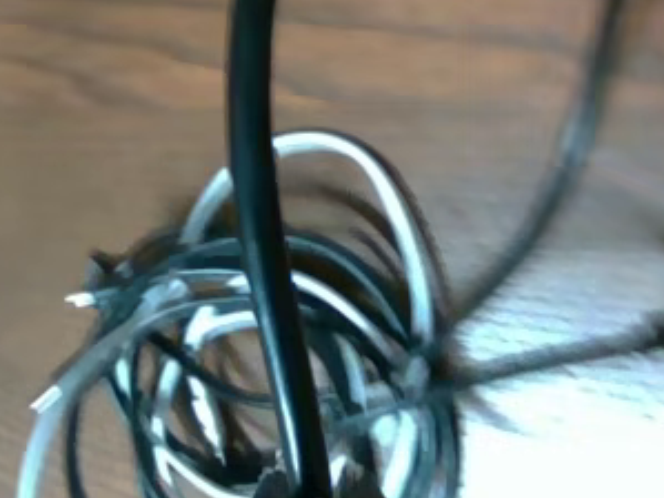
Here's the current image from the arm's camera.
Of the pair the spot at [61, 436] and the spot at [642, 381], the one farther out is the spot at [61, 436].
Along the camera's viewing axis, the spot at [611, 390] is 185 millimeters out.
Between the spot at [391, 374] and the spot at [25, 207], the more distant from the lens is the spot at [25, 207].
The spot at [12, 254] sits 298 millimeters from the camera.
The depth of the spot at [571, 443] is 192 millimeters.
